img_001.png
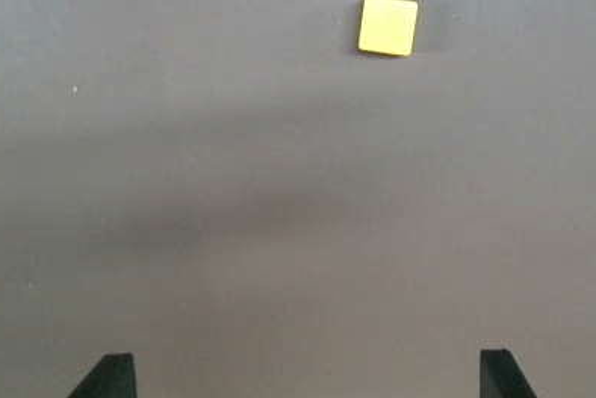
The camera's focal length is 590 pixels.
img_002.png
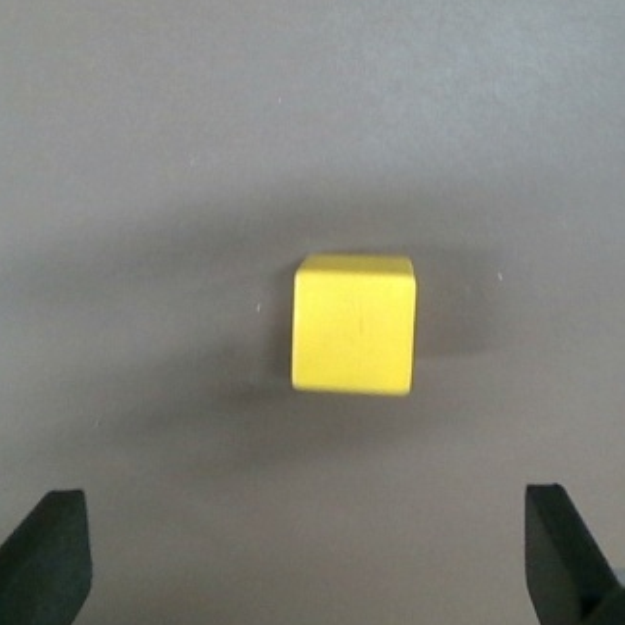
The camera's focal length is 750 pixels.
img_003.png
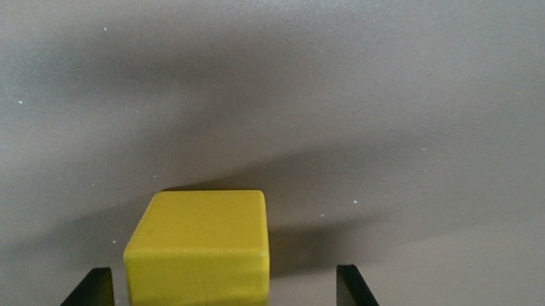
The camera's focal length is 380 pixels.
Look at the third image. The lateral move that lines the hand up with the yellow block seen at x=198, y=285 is 0.3 inches to the left.
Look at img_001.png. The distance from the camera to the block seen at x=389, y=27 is 22.2 inches.
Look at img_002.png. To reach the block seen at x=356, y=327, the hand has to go right.
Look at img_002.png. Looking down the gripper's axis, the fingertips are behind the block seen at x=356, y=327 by 5.9 inches.
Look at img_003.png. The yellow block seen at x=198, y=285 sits 5.3 inches from the camera.
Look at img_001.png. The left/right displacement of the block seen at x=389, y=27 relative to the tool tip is 2.2 inches to the right.
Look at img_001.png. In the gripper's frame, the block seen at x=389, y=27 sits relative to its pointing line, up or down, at 5.0 inches up.
